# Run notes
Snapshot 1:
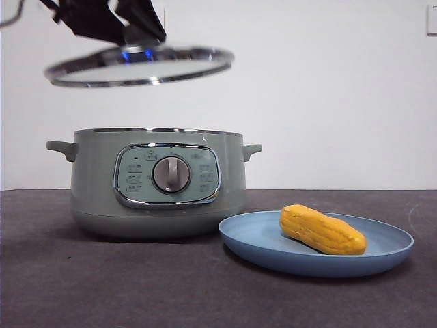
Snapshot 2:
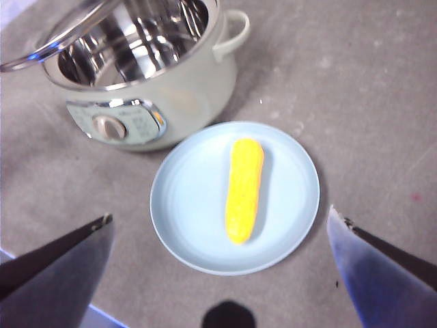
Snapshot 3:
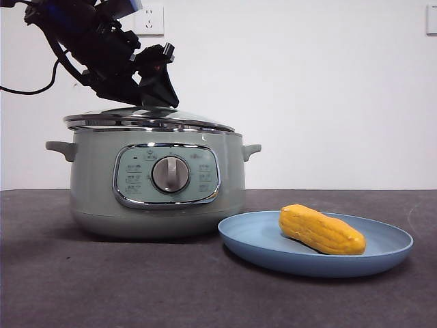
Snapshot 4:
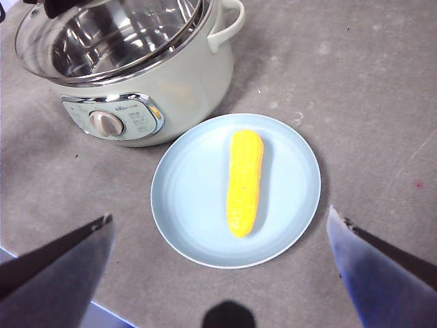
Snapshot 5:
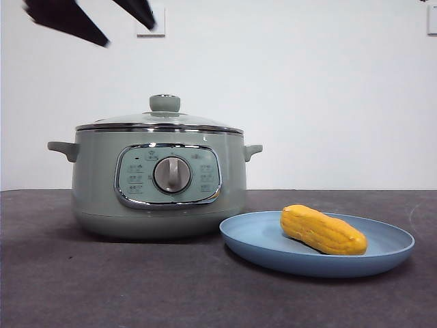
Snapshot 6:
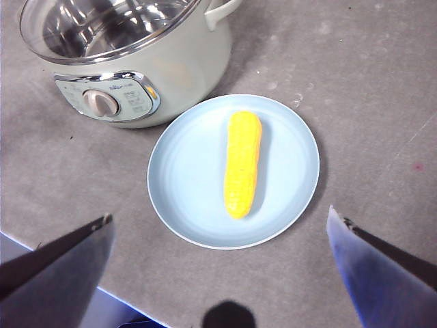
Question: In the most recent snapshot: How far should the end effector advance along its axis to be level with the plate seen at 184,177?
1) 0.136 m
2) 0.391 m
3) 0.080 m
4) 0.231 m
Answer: 4)

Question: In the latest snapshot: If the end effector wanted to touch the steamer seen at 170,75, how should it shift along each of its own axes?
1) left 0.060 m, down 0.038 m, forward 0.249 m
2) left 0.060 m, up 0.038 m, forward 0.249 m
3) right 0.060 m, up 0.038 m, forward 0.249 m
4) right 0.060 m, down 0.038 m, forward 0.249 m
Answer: 2)

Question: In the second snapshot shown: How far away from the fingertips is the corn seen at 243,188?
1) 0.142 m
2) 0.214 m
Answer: 2)

